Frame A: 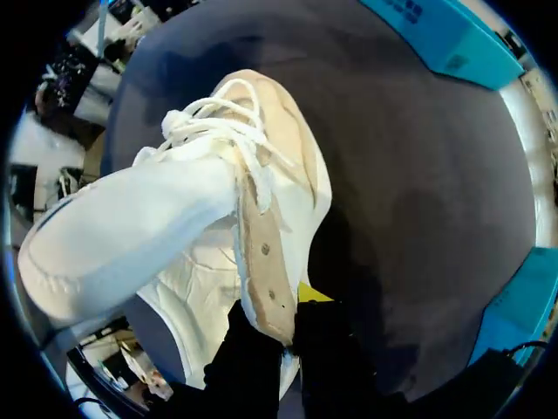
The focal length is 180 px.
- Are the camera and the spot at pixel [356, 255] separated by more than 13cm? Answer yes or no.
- yes
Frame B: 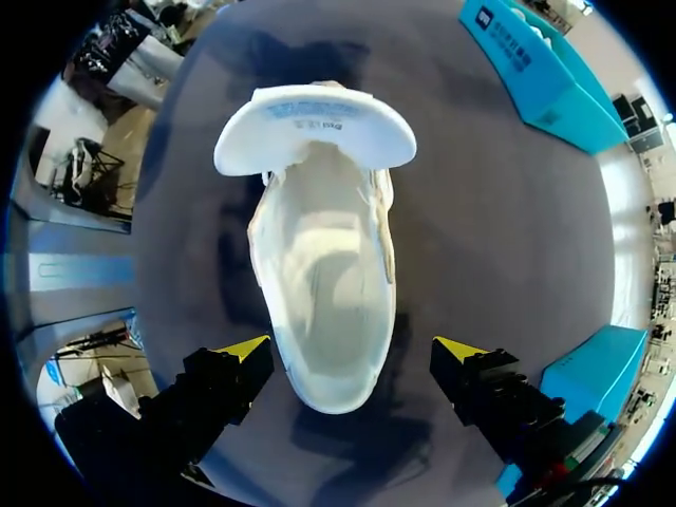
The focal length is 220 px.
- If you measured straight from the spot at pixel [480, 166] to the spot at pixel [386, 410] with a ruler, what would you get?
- 32.4cm
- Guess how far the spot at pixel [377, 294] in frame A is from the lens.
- 16.8cm
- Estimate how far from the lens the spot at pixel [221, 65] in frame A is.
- 19.0cm
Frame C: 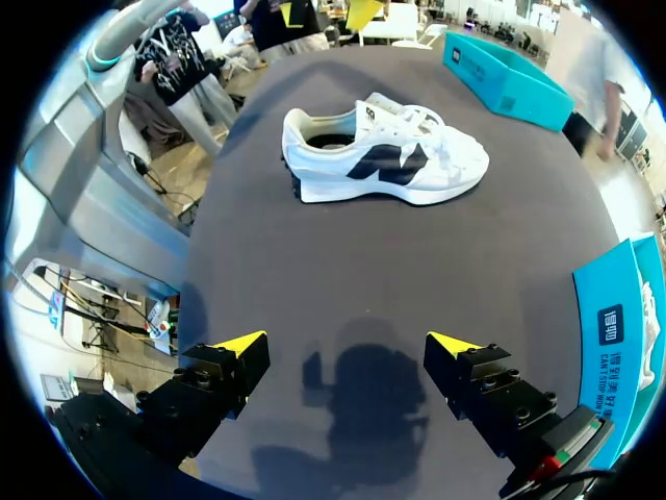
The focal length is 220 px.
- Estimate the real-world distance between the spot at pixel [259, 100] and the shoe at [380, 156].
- 47.8cm
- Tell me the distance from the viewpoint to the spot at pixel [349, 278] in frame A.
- 17.2cm
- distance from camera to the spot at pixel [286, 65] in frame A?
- 18.1cm
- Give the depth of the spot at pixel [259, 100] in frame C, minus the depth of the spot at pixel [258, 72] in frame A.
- 27.1cm
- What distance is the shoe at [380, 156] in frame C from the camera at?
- 22.8cm
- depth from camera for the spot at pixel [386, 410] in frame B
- 22.3cm
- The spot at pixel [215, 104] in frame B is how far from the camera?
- 22.3cm
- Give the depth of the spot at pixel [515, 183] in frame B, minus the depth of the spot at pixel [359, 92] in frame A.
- 5.9cm
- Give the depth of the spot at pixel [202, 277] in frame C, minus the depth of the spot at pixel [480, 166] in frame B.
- 4.9cm
